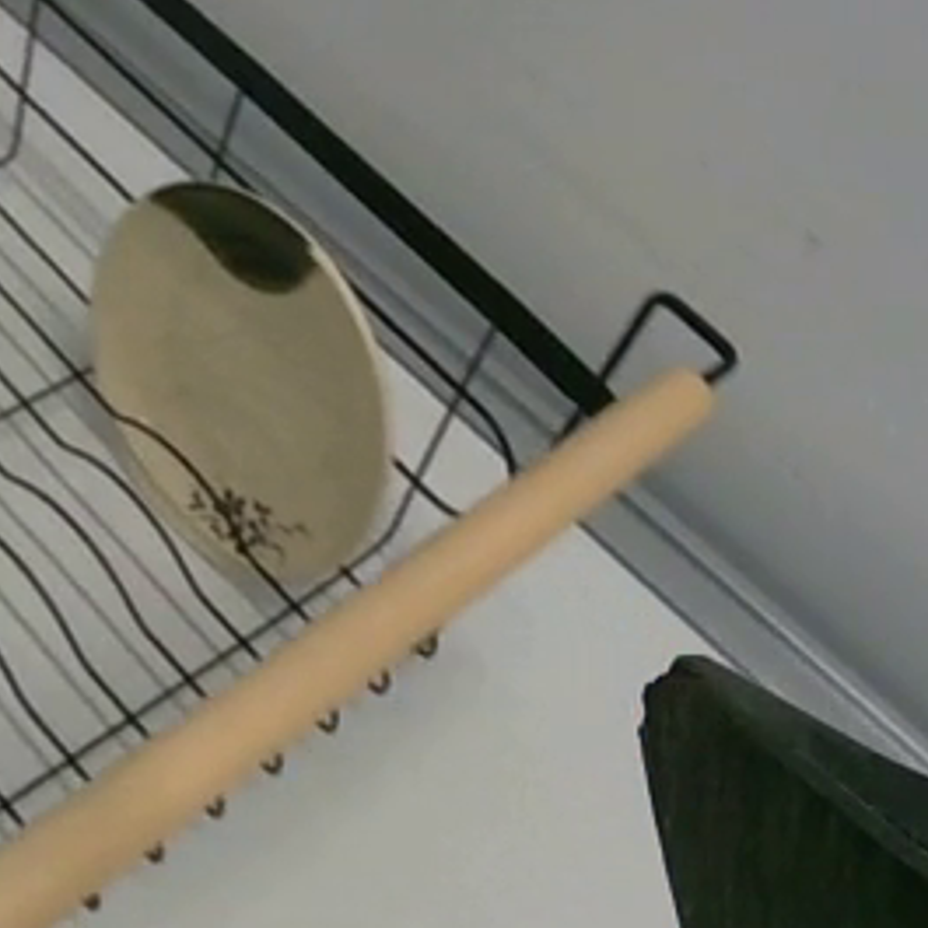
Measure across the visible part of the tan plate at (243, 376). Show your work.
Actual size: about 14.9 cm
Opposite edges: (162, 190), (327, 569)
Size in pixels = sqrt((327 - 162)^2 + (569 - 190)^2) = 413 px
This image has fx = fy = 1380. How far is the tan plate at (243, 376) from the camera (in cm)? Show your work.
Depth = focal length * actual size / size in pixels = 1380 * 14.9 / 413 = 49.8 cm
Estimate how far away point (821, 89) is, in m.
0.518
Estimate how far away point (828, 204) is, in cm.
53.5
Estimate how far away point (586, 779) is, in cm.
52.3
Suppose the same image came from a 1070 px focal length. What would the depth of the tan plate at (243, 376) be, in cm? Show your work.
Depth = focal length * actual size / size in pixels = 1070 * 14.9 / 413 = 38.6 cm
